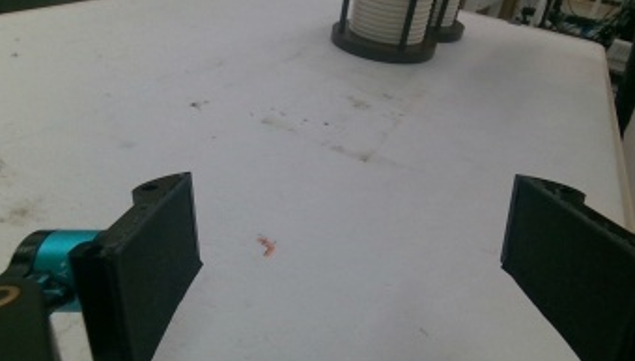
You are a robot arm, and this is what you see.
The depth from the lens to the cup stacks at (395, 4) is 37.0 centimeters.
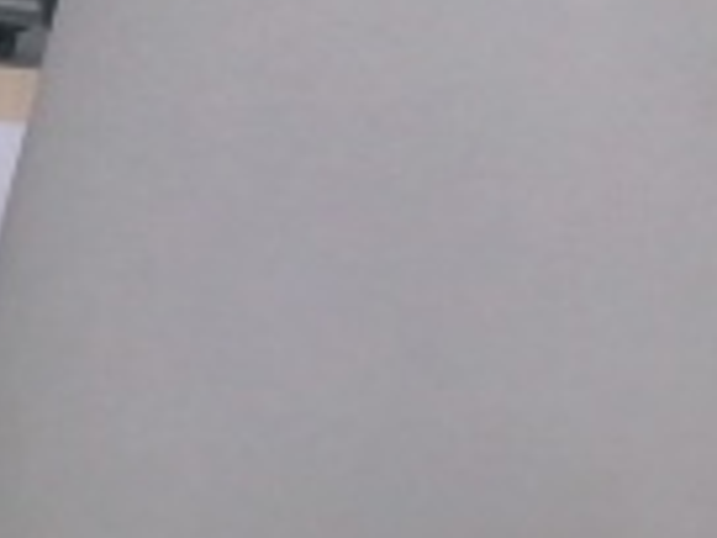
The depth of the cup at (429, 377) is 5.7 centimeters.
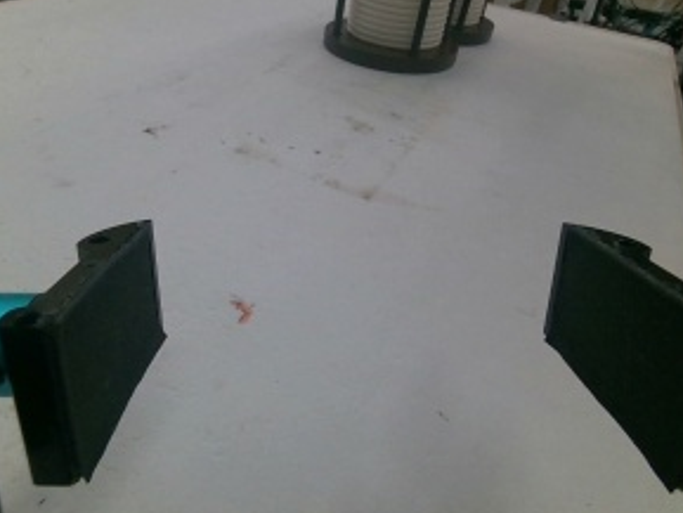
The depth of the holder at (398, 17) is 36.9 centimeters.
